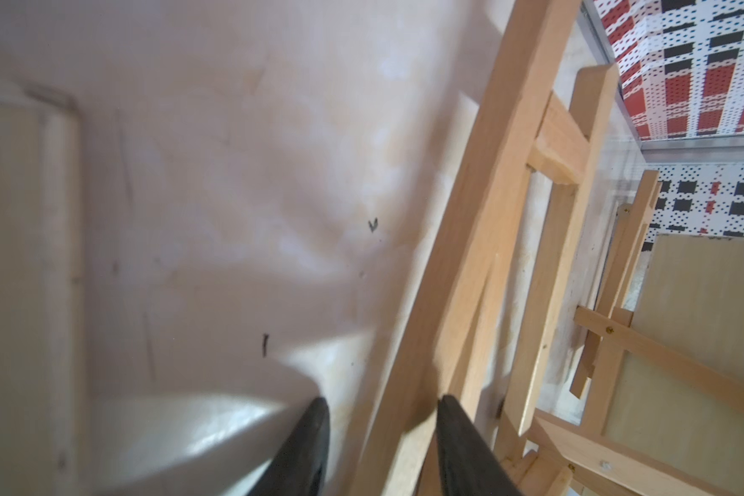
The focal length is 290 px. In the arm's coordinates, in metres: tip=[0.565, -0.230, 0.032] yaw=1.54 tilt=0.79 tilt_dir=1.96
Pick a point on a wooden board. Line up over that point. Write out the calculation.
Wooden board: pixel (711, 299)
Where the gripper would land: (359, 395)
Error right in the image ~ 0.314 m
Error up in the image ~ -0.016 m (measured in the arm's xy plane; from this camera angle, the point appears above the landing spot)
Image right, in the arm's axes = (cos(yaw), sin(yaw)) = (cos(1.54), sin(1.54)) = (0.031, 1.000)
Image up, in the arm's axes = (-sin(yaw), cos(yaw)) = (-1.000, 0.031)
Move = error right * image right + error up * image up = 0.314 * (0.031, 1.000) + (-0.016) * (-1.000, 0.031) = (0.026, 0.314) m
Target = tip + move = (0.565, -0.230) + (0.026, 0.314) = (0.591, 0.084) m
Distance to move = sqrt(0.026**2 + 0.314**2) = 0.315 m
Lined up before the move (within 0.02 m)? 0.315 >= 0.02, so no
